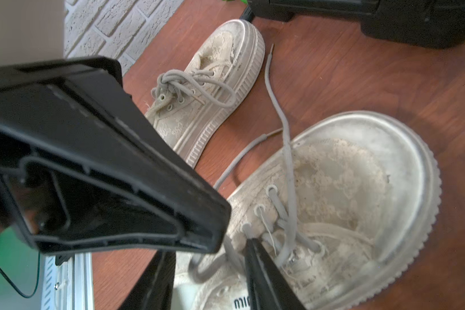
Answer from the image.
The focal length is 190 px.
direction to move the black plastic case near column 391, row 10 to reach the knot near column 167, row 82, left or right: left
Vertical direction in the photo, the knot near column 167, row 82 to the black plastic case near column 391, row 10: up.
